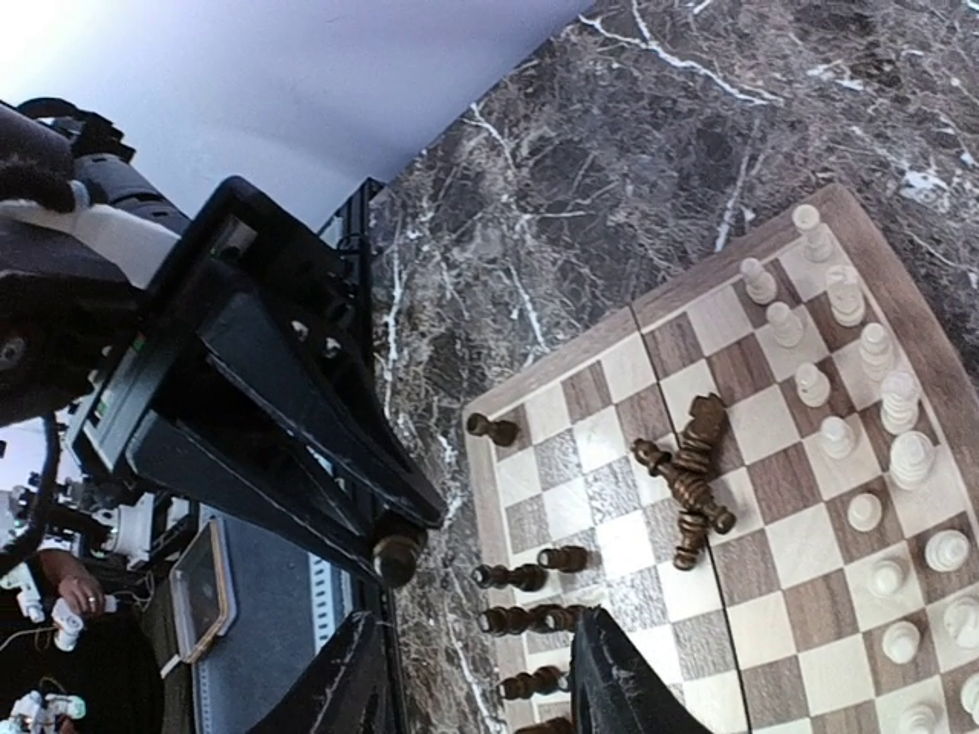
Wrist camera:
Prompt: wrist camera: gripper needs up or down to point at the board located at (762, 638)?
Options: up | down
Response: down

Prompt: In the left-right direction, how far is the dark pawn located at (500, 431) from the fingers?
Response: 15 mm right

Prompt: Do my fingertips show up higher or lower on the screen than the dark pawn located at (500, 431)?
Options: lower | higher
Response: lower

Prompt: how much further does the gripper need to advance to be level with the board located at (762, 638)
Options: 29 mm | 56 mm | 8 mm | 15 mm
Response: 56 mm

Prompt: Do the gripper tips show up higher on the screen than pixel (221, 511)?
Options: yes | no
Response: no

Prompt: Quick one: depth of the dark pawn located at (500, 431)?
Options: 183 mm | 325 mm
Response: 325 mm

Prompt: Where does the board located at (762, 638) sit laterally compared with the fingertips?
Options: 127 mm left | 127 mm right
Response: 127 mm right

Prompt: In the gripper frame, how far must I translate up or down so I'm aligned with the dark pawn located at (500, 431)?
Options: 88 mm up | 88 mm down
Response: 88 mm down

